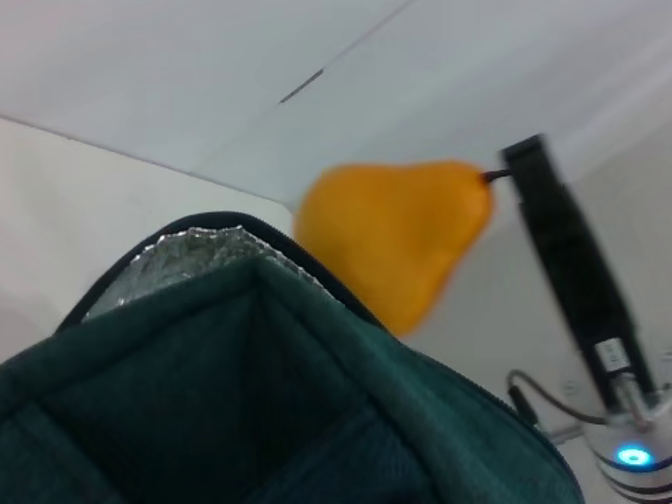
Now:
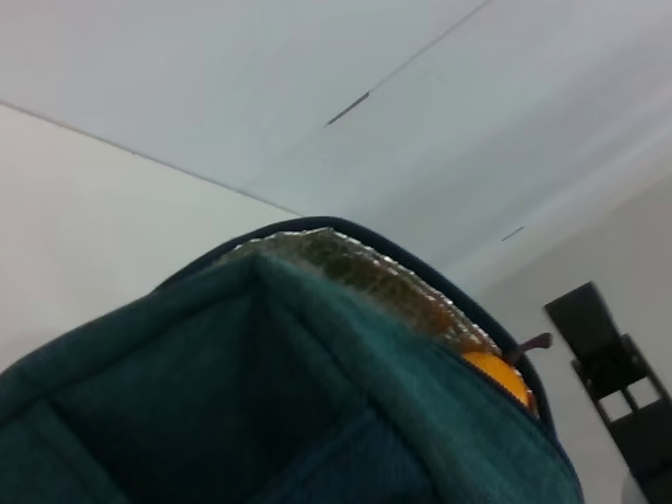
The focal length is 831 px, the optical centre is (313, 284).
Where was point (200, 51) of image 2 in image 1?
[135, 31]
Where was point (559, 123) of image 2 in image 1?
[523, 95]
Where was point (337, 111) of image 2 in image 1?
[289, 90]
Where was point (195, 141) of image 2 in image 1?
[136, 125]
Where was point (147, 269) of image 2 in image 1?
[82, 267]
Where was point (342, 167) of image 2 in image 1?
[298, 146]
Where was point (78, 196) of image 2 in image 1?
[4, 191]
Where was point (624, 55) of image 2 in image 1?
[590, 25]
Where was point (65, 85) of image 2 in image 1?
out of view
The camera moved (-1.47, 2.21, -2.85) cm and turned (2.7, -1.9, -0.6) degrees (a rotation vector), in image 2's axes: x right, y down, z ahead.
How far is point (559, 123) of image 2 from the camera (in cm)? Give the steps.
Match in image 1: (523, 95)
Lens distortion: small
Corrected for the turn = (523, 95) rotated by (-2.7, 1.9, 0.6) degrees = (552, 137)
Parallax in y = 137 - 123 = 14 px
Pixels from centre = 137 - 284 = -147 px
Depth = (focal length * move down - pixels from centre * move ahead) / parallax = (831 * 2.21 - (-147) * (-2.85)) / 14 = (1836.51 - 418.95) / 14 = 1417.56 / 14 = 101.3 cm
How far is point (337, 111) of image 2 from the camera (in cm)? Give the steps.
Match in image 1: (289, 90)
Lens distortion: small
Corrected for the turn = (289, 90) rotated by (-2.7, 1.9, 0.6) degrees = (318, 131)
Parallax in y = 131 - 111 = 20 px
Pixels from centre = 131 - 284 = -153 px
Depth = (focal length * move down - pixels from centre * move ahead) / parallax = (831 * 2.21 - (-153) * (-2.85)) / 20 = (1836.51 - 436.05) / 20 = 1400.46 / 20 = 70.0 cm
